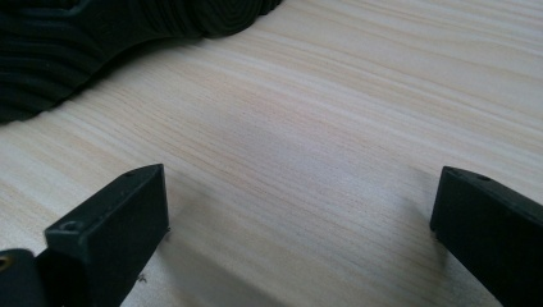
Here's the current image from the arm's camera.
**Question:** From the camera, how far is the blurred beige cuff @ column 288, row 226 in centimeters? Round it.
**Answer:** no blurred beige cuff in view

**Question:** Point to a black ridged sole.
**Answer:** column 96, row 32

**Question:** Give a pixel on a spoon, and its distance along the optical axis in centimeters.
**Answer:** not in this picture

